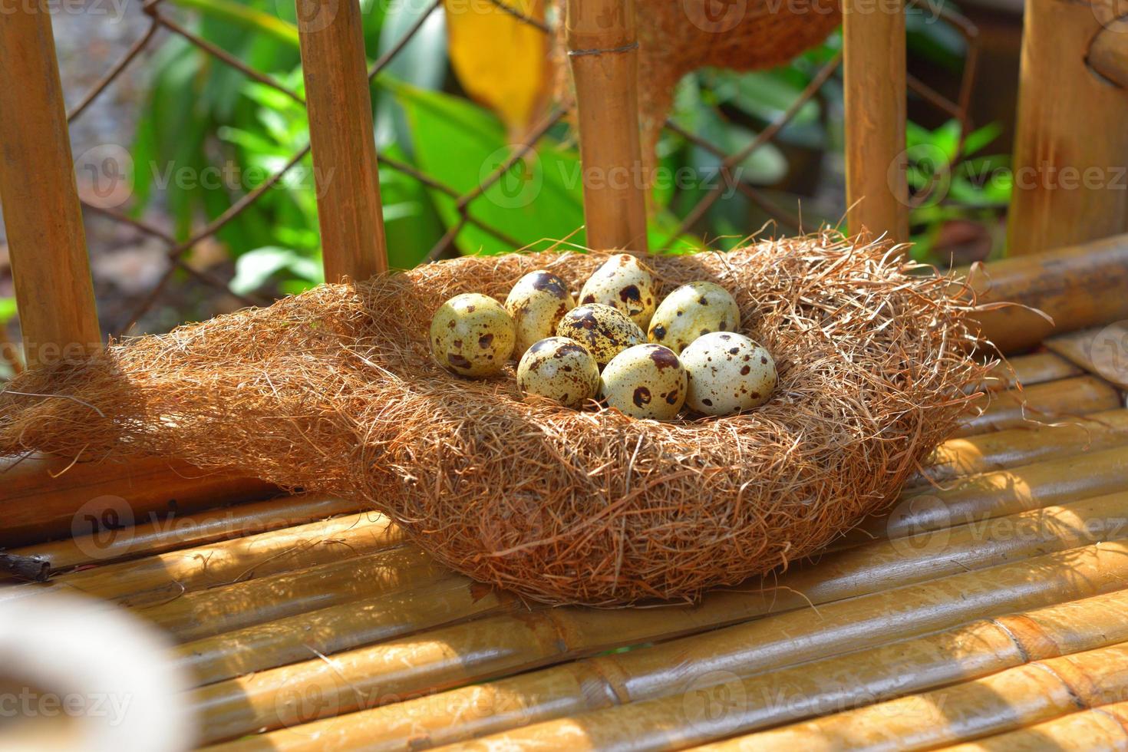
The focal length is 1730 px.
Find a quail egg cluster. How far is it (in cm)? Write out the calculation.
Location: (611, 341)
Edges: (431, 321), (773, 362)
Size in the image = sqrt((773 - 431)^2 + (362 - 321)^2) = 344 px
True size: about 11.7 cm
Depth = focal length * true size / size in the image = 1730 * 11.7 / 344 = 58.8 cm
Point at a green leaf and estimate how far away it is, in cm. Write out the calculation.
Location: (475, 156)
Edges: (380, 82), (581, 242)
Size in the image = sqrt((581 - 380)^2 + (242 - 82)^2) = 257 px
True size: about 13.8 cm
Depth = focal length * true size / size in the image = 1730 * 13.8 / 257 = 92.9 cm
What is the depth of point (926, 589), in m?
0.54
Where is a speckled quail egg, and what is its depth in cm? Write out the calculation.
Location: (727, 374)
Edges: (686, 369), (775, 377)
Size in the image = sqrt((775 - 686)^2 + (377 - 369)^2) = 89 px
True size: about 2.9 cm
Depth = focal length * true size / size in the image = 1730 * 2.9 / 89 = 56.4 cm
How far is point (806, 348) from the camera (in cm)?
58.1
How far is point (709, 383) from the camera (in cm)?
57.2
